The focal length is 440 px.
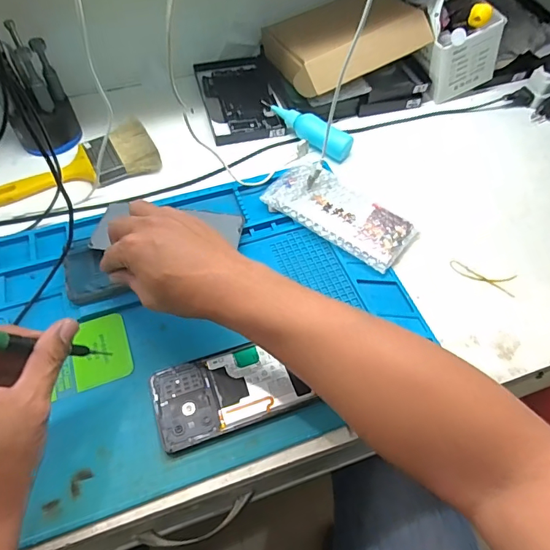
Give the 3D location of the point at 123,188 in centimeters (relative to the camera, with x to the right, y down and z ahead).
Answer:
(-19.1, -10.8, 55.6)

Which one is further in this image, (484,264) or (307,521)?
(307,521)

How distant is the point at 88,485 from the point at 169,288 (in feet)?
0.589

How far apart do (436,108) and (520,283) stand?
0.329 metres

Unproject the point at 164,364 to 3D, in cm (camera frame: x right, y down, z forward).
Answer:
(-10.6, 8.6, 42.6)

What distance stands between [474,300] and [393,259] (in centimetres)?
9.6

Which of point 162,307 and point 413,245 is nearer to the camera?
point 162,307

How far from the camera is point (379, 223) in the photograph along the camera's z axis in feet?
1.682

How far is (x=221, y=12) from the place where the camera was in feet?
2.180

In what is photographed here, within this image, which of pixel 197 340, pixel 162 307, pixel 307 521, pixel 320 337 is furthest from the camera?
pixel 307 521

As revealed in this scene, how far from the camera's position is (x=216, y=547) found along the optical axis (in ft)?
3.265

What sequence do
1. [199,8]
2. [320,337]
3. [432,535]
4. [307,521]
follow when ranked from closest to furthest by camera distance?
[320,337], [432,535], [199,8], [307,521]

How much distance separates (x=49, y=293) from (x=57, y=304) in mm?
15

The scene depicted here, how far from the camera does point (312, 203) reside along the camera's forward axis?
1.738ft

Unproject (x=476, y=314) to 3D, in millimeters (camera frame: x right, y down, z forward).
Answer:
(212, 42, 468)

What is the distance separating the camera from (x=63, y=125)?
1.914ft

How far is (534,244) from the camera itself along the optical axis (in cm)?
52.7

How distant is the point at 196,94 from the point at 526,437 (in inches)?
24.18

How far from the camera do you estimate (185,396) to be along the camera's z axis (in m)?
0.402

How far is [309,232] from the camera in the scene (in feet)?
1.709

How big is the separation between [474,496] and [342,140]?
1.434 ft

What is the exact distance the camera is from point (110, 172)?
1.845 feet

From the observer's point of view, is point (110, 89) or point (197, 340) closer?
point (197, 340)
